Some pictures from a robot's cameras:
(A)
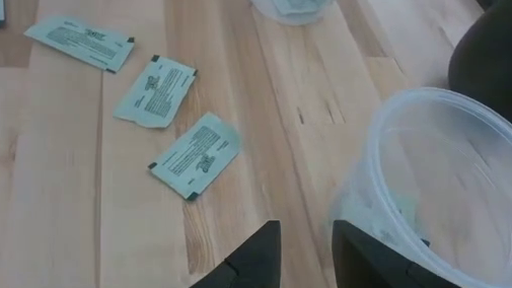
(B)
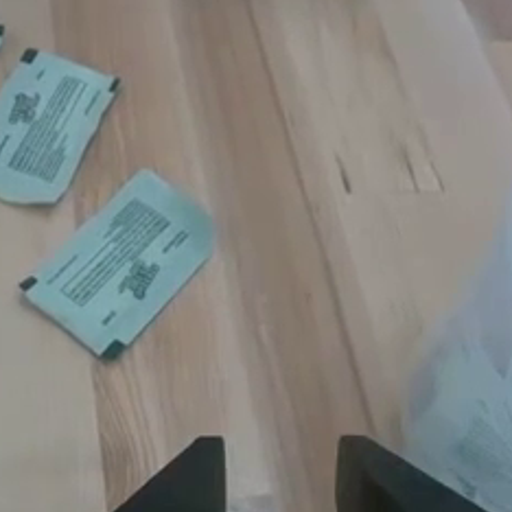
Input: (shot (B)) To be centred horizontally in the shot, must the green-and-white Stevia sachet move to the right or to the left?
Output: right
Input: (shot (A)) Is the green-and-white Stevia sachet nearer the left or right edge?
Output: left
